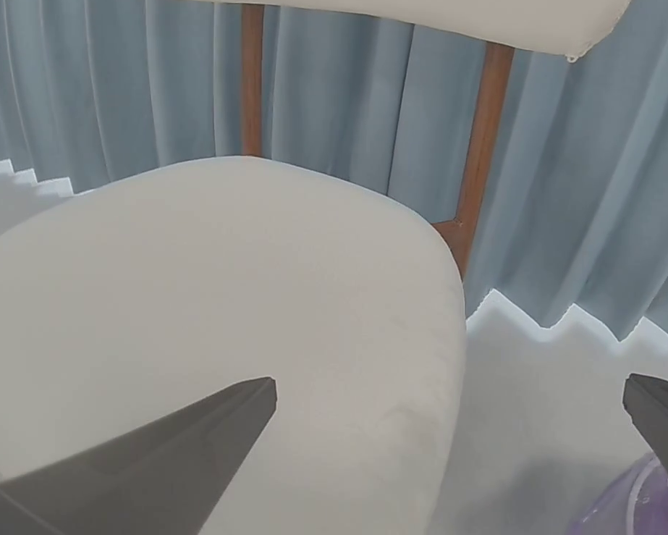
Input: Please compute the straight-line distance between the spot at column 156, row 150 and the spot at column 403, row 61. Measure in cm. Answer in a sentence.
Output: The actual distance between the spot at column 156, row 150 and the spot at column 403, row 61 is close to 73.3 centimetres.
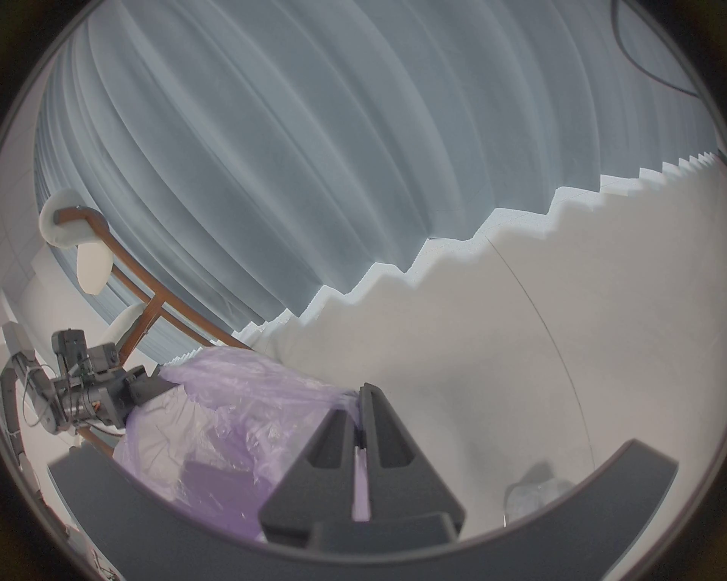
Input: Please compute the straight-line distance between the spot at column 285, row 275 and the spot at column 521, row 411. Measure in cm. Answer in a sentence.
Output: The actual distance between the spot at column 285, row 275 and the spot at column 521, row 411 is close to 66.0 centimetres.
